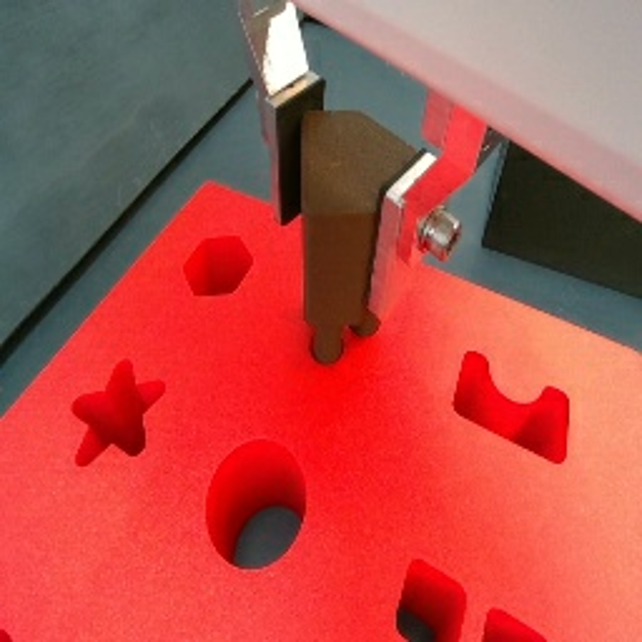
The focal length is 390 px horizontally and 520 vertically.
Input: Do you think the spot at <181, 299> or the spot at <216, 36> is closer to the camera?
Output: spot at <181, 299>
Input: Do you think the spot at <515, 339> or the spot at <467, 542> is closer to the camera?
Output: spot at <467, 542>
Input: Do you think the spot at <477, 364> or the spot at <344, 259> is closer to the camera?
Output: spot at <344, 259>
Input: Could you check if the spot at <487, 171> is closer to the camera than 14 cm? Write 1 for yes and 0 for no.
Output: 0
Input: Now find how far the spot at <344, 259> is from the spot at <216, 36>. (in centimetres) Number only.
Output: 34.6
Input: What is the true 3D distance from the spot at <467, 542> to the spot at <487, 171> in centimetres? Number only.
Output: 25.3
